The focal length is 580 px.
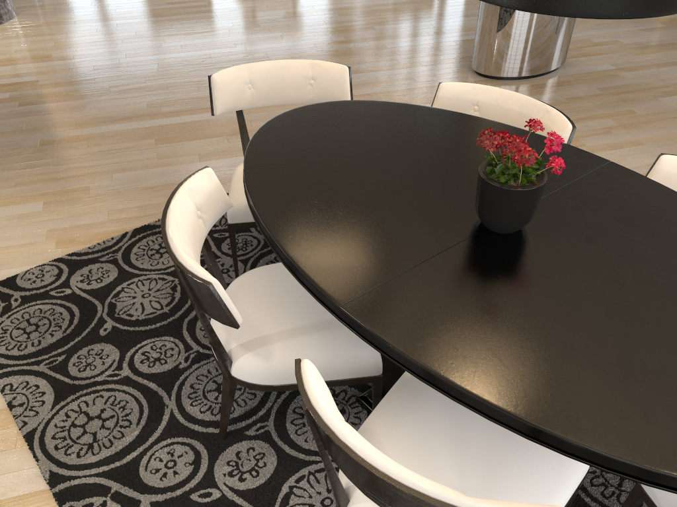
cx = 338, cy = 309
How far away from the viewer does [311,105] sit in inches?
92.8

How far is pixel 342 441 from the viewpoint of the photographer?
3.69 feet

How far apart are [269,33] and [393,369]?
4494 mm

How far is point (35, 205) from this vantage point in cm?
323

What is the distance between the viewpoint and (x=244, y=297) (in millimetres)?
2005

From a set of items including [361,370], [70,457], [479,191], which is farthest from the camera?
[70,457]

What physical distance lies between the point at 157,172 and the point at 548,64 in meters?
3.12

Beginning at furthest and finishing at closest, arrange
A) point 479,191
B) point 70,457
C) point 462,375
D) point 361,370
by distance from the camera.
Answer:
1. point 70,457
2. point 361,370
3. point 479,191
4. point 462,375

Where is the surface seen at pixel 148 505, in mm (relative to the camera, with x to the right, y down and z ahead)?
(-610, 630, 1873)

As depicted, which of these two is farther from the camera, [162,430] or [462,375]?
[162,430]

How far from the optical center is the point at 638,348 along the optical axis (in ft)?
4.42

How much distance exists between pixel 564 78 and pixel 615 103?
0.53 m

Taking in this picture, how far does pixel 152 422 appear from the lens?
211 cm

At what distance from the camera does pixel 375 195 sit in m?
1.84

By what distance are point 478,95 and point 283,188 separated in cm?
106

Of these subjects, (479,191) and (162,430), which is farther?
(162,430)

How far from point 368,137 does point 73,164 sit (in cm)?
226

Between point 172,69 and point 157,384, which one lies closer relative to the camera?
point 157,384

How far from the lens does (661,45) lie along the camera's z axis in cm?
515

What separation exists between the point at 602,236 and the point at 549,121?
76 centimetres

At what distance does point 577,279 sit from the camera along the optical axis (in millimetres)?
1533

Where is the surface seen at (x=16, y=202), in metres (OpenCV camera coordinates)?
(-1.79, -0.59, 3.25)

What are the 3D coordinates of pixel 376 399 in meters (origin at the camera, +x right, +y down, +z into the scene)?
(0.13, 0.30, 1.93)
